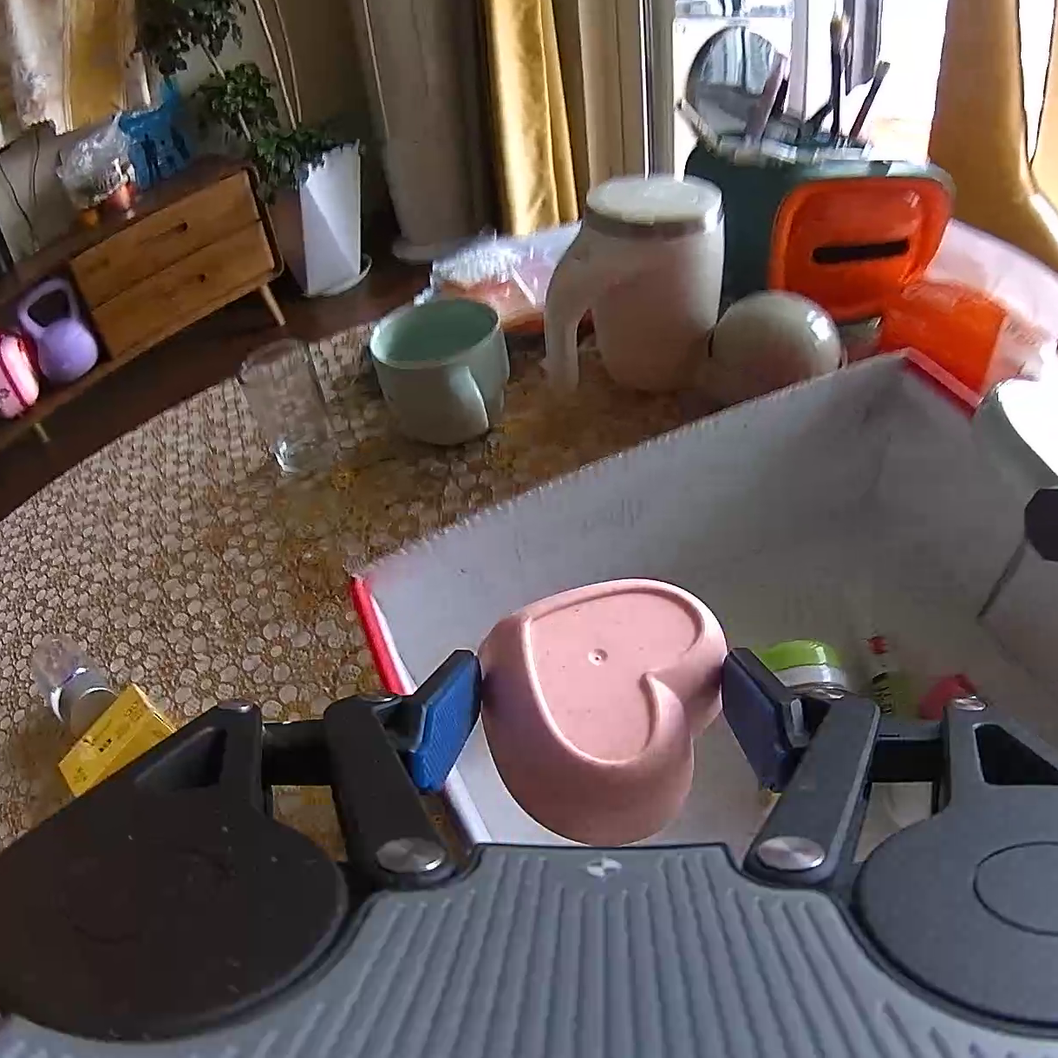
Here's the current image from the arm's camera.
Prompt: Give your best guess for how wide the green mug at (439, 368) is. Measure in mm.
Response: 83

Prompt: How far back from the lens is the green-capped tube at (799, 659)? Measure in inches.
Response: 9.9

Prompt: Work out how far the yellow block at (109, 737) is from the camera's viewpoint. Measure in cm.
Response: 24.4

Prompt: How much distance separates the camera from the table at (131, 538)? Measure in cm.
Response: 38.5

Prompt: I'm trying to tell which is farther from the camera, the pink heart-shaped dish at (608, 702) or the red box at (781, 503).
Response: red box

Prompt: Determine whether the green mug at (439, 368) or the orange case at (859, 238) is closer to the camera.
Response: green mug

